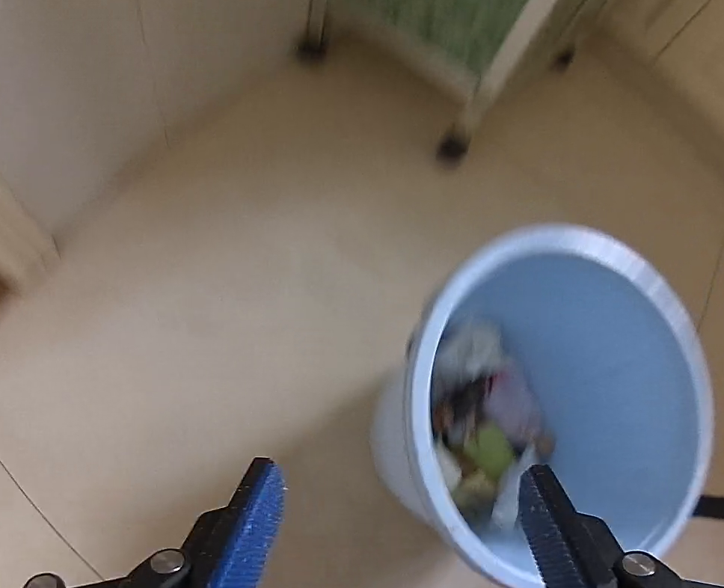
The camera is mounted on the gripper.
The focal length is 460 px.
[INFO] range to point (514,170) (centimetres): 61.9
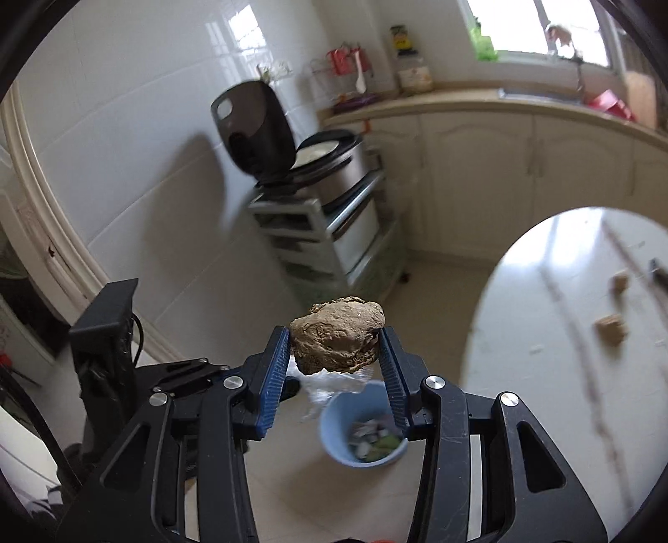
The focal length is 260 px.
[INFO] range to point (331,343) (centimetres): 11.1
